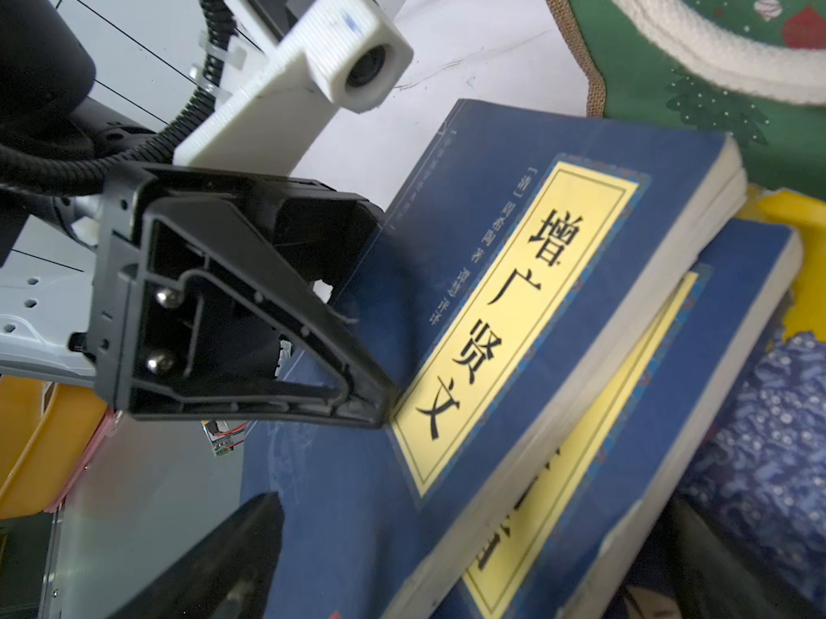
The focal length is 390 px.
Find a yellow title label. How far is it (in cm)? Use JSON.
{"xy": [581, 199], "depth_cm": 11.0}
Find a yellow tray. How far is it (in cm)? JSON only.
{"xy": [36, 441], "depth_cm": 54.7}
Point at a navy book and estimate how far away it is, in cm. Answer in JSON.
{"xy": [551, 224], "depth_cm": 11.3}
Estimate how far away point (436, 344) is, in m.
0.122
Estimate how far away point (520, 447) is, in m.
0.091
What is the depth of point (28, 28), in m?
0.125
